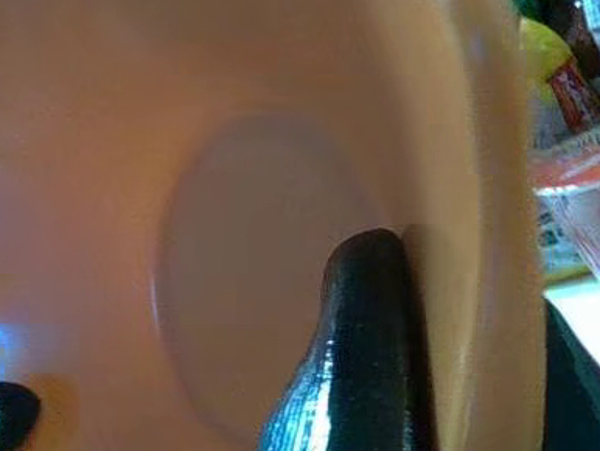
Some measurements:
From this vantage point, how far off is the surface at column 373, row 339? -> 0.065 metres
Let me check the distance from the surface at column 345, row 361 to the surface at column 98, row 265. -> 0.143 metres
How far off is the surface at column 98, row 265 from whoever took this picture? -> 0.191 metres
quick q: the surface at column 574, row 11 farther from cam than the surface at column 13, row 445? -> yes
